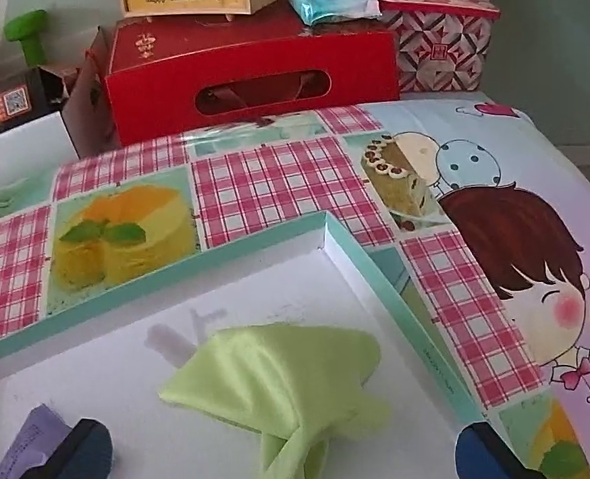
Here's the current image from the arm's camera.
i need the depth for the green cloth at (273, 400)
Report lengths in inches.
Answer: 6.7 inches
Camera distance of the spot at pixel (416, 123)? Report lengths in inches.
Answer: 14.5 inches
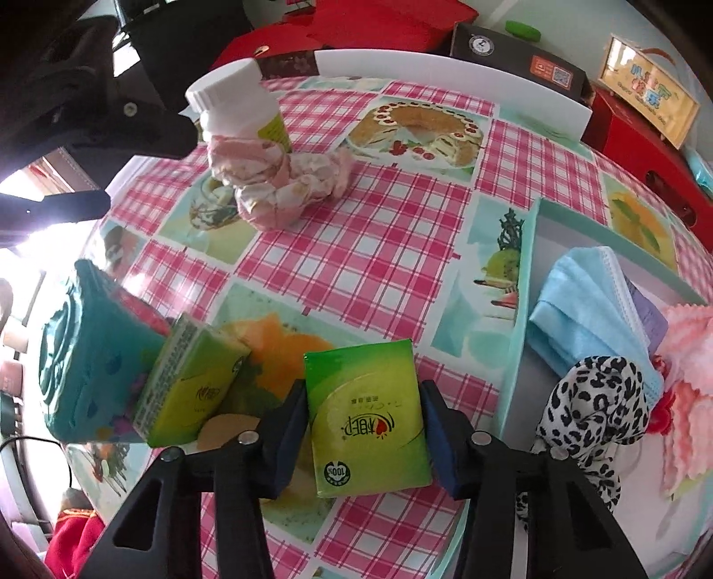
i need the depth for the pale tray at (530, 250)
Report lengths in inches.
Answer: 4.5 inches
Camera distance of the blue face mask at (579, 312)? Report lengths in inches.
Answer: 3.7 inches
